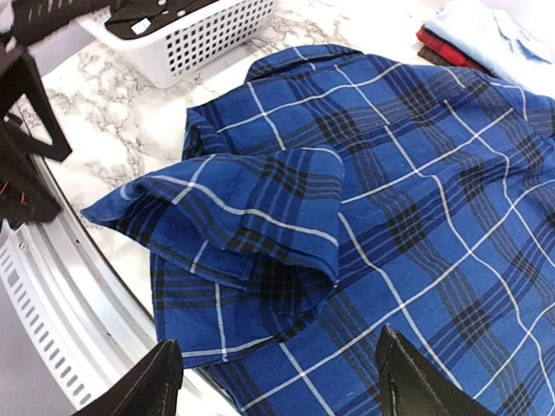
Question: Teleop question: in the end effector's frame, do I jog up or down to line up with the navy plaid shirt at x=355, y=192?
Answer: Down.

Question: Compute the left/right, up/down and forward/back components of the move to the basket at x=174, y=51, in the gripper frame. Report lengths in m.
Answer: Left: 0.104 m / up: 0.114 m / forward: 0.270 m.

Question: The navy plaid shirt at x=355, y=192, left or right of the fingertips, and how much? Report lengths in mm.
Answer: Right: 82 mm.

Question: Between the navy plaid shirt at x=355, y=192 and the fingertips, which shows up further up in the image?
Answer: The navy plaid shirt at x=355, y=192.

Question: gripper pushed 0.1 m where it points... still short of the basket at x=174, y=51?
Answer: Yes.

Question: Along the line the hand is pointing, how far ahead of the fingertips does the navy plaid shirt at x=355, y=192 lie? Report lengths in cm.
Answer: 19.6 cm.

